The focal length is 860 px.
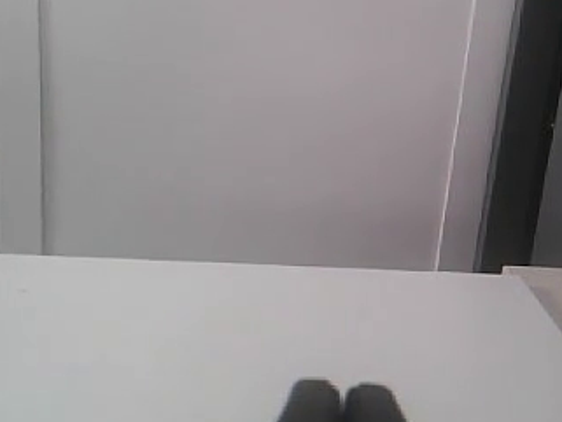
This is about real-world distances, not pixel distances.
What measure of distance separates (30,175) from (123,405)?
0.410 meters

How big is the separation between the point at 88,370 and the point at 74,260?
0.212 metres

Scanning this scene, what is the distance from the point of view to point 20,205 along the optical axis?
0.917 meters

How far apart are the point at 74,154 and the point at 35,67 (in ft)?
0.306

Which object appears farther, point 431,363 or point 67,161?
point 67,161

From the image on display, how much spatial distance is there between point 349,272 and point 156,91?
27.0 cm

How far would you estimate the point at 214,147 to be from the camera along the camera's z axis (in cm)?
89.1

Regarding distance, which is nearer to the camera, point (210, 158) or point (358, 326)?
point (358, 326)

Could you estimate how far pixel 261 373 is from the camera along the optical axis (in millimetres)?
606

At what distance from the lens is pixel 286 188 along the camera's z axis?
0.901 meters

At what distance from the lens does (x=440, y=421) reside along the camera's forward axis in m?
0.558

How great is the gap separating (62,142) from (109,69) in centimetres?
9.1

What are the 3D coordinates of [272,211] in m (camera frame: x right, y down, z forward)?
(-0.009, 0.000, 0.910)

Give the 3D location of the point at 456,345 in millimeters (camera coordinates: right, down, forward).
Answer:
(135, 104, 660)

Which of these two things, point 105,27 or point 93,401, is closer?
point 93,401

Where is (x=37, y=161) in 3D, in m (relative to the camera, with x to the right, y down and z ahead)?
(-0.247, -0.050, 0.903)

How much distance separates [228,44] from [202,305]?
28.4 cm

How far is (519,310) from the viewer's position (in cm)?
72.8

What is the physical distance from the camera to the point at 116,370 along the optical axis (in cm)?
60.4

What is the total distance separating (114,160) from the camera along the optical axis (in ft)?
2.949

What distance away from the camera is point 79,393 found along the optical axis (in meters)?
0.575
